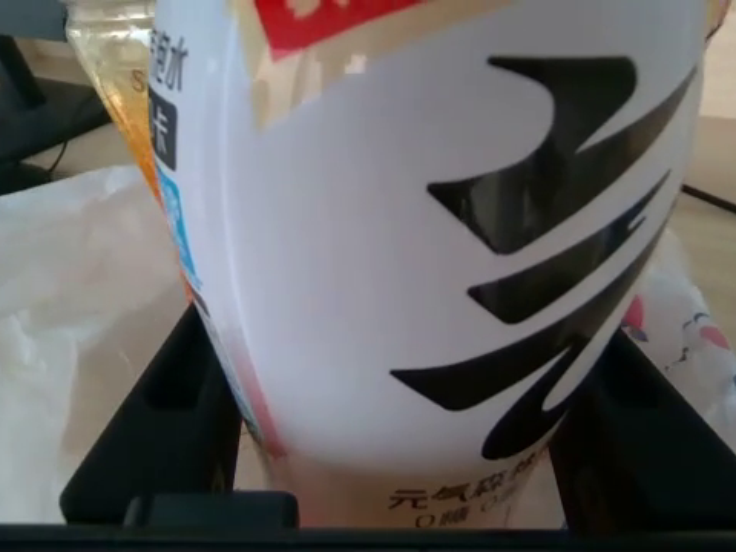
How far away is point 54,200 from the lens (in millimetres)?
174

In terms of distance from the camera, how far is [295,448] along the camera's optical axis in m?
0.07

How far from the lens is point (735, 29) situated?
34.9 cm

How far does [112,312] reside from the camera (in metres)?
0.21

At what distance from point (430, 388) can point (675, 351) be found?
0.14 meters

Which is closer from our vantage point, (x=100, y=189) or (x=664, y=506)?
(x=664, y=506)

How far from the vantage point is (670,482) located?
2.68 inches

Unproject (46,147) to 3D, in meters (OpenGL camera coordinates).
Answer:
(-0.286, 0.114, -0.430)

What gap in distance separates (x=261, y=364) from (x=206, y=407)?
0.063ft

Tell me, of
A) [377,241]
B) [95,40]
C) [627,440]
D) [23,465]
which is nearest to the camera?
[377,241]

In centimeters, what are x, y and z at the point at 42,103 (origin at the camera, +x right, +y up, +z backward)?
(-33.2, 17.6, -49.2)

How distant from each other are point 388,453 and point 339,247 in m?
0.03

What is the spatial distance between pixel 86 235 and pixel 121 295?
3.3 cm

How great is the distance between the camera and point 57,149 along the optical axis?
0.43 meters

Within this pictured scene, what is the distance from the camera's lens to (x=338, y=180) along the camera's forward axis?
5.0 cm

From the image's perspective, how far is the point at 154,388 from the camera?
8.1 centimetres

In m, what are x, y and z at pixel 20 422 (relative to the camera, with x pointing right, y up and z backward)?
(-0.118, -0.050, -0.164)

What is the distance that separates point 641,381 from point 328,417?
0.06 metres

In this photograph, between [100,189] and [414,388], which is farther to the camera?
[100,189]

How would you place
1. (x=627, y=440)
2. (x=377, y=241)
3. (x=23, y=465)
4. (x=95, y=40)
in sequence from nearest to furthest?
(x=377, y=241), (x=627, y=440), (x=95, y=40), (x=23, y=465)

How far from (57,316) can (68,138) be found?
328 mm

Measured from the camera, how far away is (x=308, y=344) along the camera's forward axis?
62 mm

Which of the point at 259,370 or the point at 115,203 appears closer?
the point at 259,370
